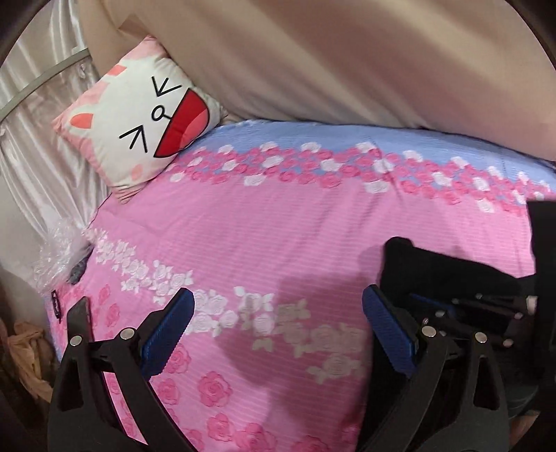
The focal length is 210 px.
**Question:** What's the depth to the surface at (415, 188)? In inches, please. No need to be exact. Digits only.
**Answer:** 11

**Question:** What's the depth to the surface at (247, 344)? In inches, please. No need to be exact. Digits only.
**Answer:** 7

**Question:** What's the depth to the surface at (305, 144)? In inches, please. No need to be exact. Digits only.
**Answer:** 16

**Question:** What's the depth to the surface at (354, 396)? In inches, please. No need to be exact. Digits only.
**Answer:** 5

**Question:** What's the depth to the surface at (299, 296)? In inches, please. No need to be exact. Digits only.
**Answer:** 8

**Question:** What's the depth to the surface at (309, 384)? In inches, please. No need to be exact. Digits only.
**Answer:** 6

